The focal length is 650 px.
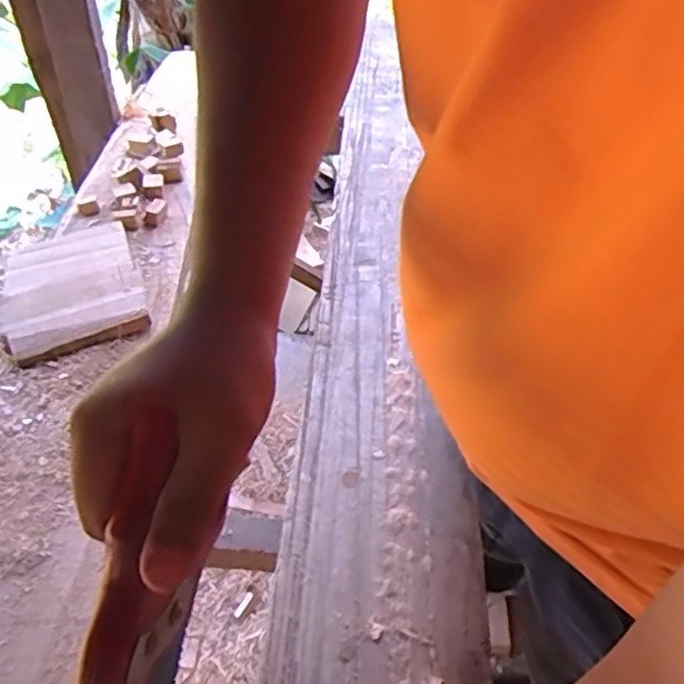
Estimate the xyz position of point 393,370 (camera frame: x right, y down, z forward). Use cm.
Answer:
(5.0, 2.7, 62.4)

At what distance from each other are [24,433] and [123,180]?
1.329 ft

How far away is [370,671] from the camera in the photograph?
438 millimetres

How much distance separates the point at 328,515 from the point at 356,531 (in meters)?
0.027

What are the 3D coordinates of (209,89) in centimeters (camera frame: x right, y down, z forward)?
(-6.9, -13.1, 32.9)

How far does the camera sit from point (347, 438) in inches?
22.38

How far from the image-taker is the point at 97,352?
2.127 feet

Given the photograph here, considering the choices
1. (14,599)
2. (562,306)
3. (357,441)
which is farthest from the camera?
(357,441)

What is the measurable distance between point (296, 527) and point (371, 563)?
0.211ft

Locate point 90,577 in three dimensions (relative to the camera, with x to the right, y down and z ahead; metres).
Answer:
(-0.191, 0.179, 0.490)

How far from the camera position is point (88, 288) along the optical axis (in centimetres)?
70.1

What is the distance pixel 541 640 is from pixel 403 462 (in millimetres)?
166

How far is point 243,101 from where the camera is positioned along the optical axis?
0.320m

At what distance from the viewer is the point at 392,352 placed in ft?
2.103

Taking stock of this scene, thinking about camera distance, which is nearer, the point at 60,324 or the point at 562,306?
the point at 562,306

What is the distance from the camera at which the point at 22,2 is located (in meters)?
1.056

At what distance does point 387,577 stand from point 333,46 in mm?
362

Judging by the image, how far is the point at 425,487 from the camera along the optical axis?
532 millimetres

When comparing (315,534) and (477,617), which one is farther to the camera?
(315,534)

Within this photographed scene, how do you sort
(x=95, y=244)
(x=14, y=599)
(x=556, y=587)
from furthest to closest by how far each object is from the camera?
(x=95, y=244) > (x=14, y=599) > (x=556, y=587)

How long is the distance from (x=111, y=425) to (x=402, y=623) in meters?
0.290

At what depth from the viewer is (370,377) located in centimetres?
62.0
